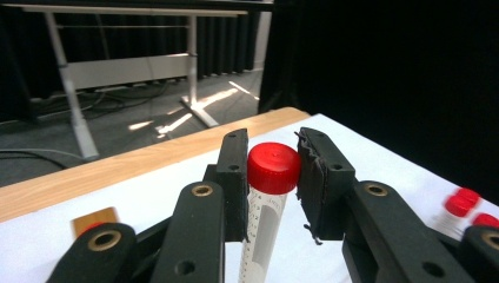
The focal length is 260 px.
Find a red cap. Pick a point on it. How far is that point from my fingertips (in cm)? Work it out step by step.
Where the fingertips would meet: at (271, 158), depth ≈ 11.4 cm
Red cap: at (458, 204), depth ≈ 24.0 cm
Ahead = object depth - fingertip depth = 24.0 - 11.4 = 12.6 cm
Right of the fingertips ≈ 18.8 cm
Down from the fingertips ≈ 5.2 cm
Distance = √(ahead² + right² + down²) = √(12.6² + 18.8² + 5.2²) = 23.2 cm
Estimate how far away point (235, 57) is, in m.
2.526
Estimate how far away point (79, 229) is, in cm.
21.9
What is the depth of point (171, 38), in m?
2.005
